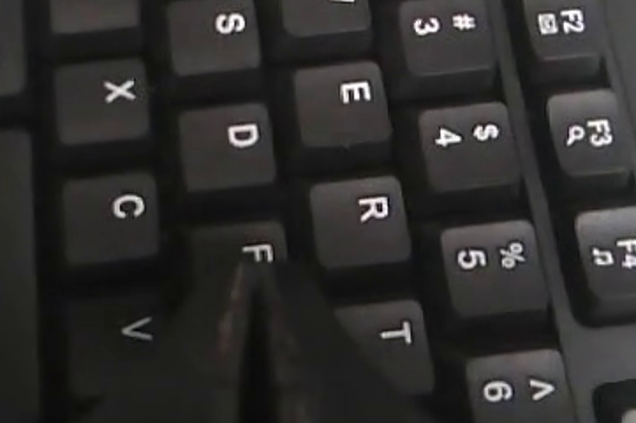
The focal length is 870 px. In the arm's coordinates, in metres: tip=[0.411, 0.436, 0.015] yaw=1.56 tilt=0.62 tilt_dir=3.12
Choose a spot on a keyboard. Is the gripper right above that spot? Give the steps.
Keyboard: pixel (180, 2)
Spot straight below the gripper: (252, 367)
Gap right in the picture ≈ -0.013 m
Gap up in the picture ≈ 0.059 m
Picture right, in the arm's axes = (cos(yaw), sin(yaw)) = (cos(1.56), sin(1.56)) = (0.011, 1.000)
Picture up, in the arm's axes = (-sin(yaw), cos(yaw)) = (-1.000, 0.011)
Move = gap right * picture right + gap up * picture up = -0.013 * (0.011, 1.000) + 0.059 * (-1.000, 0.011) = (-0.059, -0.012) m
New position = tip + move = (0.411, 0.436) + (-0.059, -0.012) = (0.352, 0.424) m
Length of the move = sqrt((-0.059)^2 + (-0.012)^2) = 0.060 m
Lined up (within 0.02 m)? 0.060 >= 0.02, so no
